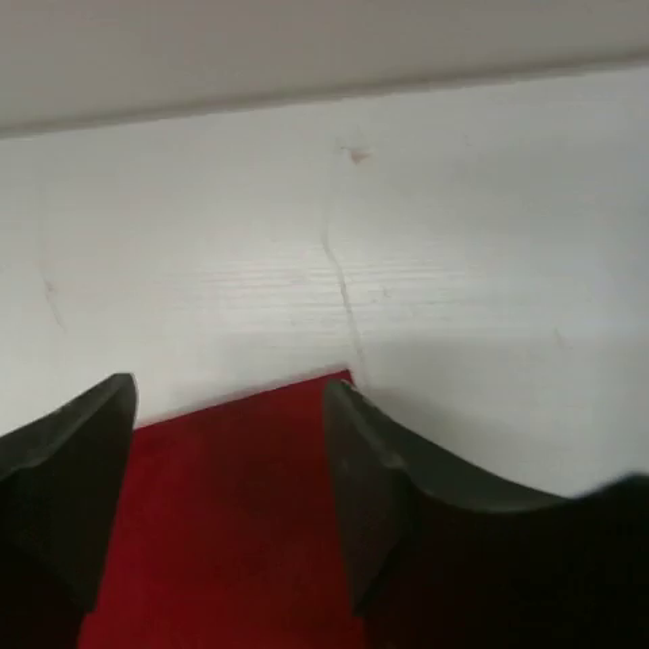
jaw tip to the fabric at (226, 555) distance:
8 cm
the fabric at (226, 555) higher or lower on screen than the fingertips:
lower
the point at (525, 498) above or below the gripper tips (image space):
below
